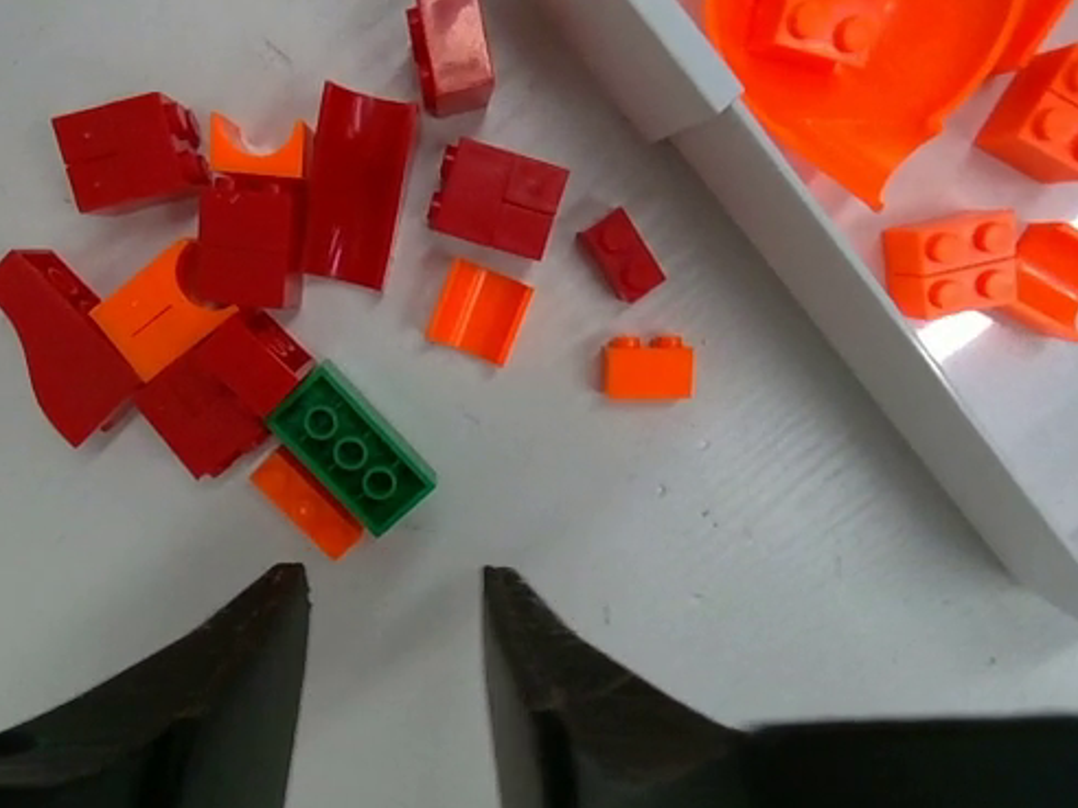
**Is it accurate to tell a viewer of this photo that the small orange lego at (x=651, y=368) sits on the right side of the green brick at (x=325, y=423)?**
Yes.

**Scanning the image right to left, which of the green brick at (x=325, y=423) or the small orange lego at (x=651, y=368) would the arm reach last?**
The green brick.

